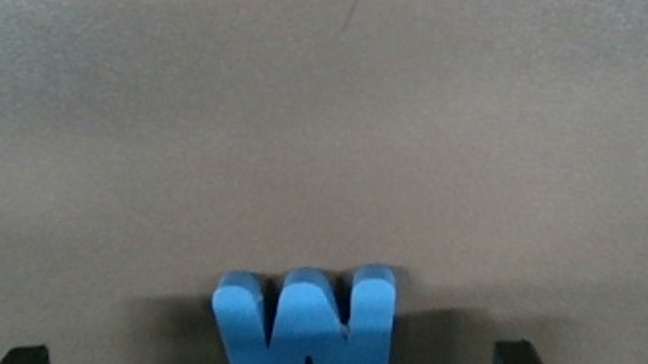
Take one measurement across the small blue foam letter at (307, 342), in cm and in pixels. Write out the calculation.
True span: about 3.5 cm
Edges: (226, 344), (390, 341)
Span in pixels = sqrt((390 - 226)^2 + (344 - 341)^2) = 164 px
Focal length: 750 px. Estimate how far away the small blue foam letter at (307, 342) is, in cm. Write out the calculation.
Depth = focal length * true span / span in pixels = 750 * 3.5 / 164 = 16.0 cm
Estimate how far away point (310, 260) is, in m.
0.163
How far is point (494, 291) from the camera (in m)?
0.161
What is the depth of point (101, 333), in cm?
17.0
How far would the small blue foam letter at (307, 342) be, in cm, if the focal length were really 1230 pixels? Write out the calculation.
Depth = focal length * true span / span in pixels = 1230 * 3.5 / 164 = 26.2 cm
